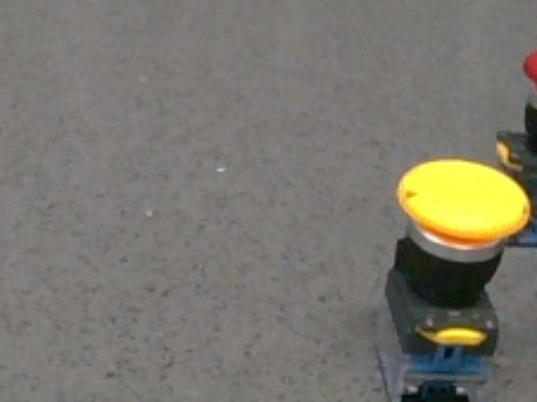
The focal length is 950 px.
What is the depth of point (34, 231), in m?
0.39
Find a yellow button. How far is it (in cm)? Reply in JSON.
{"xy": [471, 205], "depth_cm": 27.6}
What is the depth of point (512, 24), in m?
0.61
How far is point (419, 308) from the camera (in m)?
0.29
